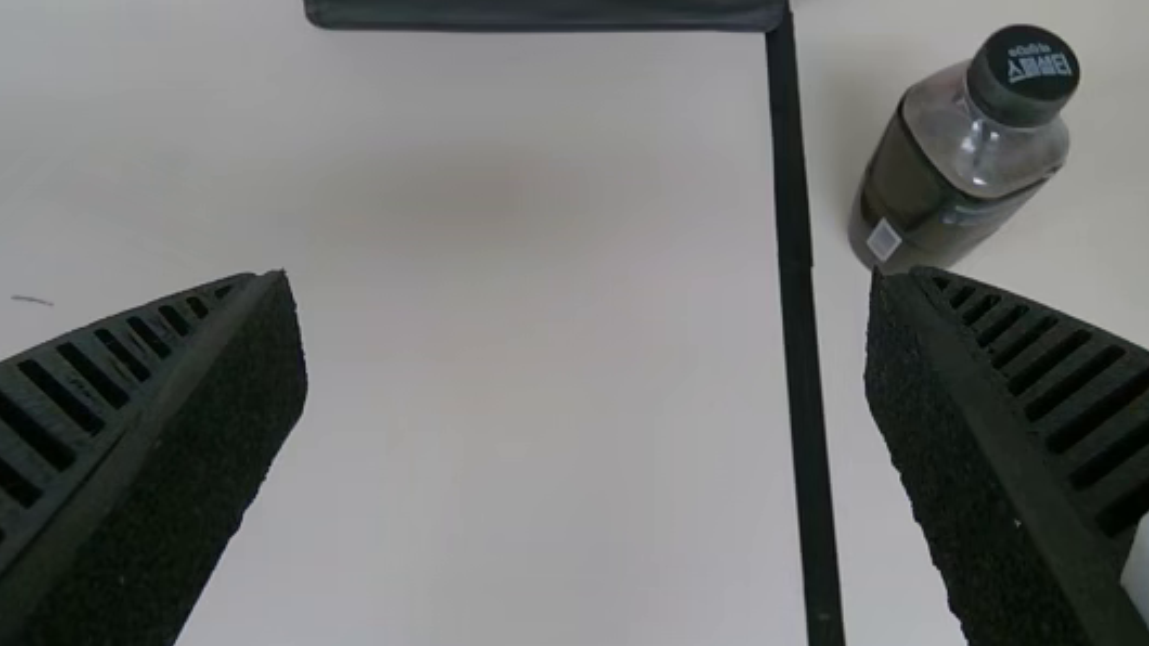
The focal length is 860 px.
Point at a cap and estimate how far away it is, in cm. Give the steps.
Position in the image: (1022, 76)
Endpoints: (991, 118), (1053, 35)
Span in pixels = sqrt((1053 - 991)^2 + (118 - 35)^2) = 104 px
Physical span ≈ 4.2 cm
Depth = focal length * physical span / span in pixels = 860 * 4.2 / 104 = 34.7 cm
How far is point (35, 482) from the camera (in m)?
0.074
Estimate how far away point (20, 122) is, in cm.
48.9
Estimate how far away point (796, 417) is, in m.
0.438
